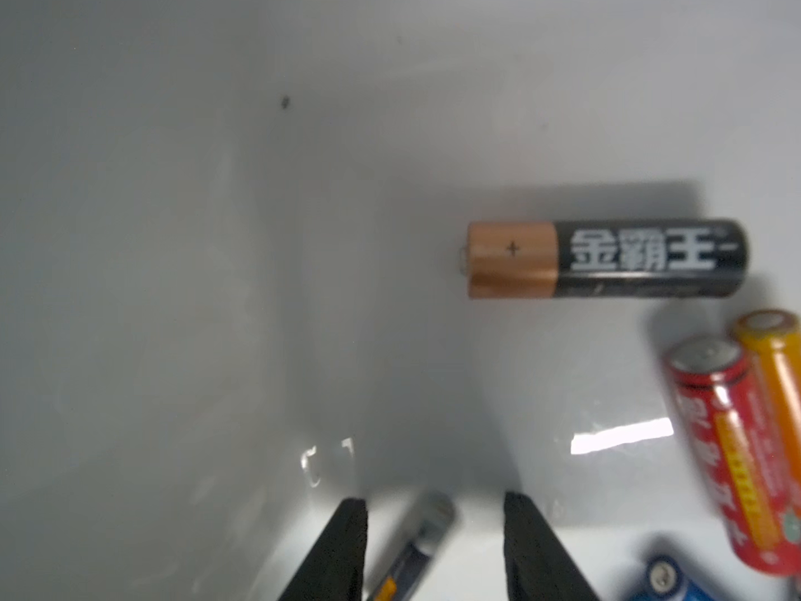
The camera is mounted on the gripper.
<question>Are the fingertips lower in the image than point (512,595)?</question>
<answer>No.</answer>
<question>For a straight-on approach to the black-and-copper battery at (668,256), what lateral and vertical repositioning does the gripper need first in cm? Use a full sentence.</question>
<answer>For the TCP to aim directly at the black-and-copper battery at (668,256), the required in-plane correction is 3.9 cm to the right and 6.3 cm up.</answer>
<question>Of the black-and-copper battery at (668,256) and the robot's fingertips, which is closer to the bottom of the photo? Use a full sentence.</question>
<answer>The robot's fingertips are closer to the bottom edge than the black-and-copper battery at (668,256).</answer>
